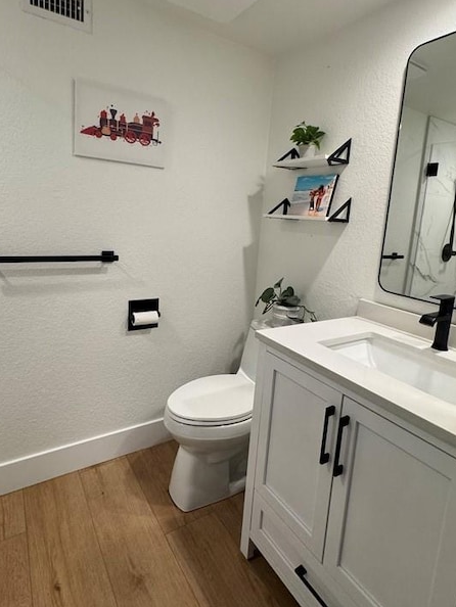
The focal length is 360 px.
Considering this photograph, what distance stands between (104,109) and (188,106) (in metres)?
0.42

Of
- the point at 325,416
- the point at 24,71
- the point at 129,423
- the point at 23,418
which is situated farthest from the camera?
the point at 129,423

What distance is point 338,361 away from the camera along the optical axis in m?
1.08

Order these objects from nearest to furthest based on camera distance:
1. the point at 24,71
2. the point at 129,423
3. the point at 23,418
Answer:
the point at 24,71, the point at 23,418, the point at 129,423

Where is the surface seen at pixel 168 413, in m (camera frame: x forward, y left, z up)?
(1.61, 0.26, -0.46)

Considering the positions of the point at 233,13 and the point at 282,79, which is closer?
the point at 233,13

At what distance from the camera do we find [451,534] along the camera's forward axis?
79cm

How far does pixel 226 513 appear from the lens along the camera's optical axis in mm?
1693

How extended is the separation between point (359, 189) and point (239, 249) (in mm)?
774

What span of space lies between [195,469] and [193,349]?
640 millimetres

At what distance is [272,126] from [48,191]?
1.26 metres

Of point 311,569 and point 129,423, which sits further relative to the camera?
point 129,423

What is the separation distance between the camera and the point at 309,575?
3.95 ft

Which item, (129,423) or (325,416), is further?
(129,423)

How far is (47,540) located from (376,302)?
1646 millimetres

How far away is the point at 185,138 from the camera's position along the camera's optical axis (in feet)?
5.72

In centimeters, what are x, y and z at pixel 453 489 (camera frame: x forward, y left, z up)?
(78, -47, -38)

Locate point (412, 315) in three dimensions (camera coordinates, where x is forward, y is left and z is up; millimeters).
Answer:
(1407, -729, -37)

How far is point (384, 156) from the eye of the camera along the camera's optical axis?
1.44 m

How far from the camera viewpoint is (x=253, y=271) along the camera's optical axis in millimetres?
2191

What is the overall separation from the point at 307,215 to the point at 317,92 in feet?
2.03

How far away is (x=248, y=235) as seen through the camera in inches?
82.8

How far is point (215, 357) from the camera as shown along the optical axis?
2186 mm
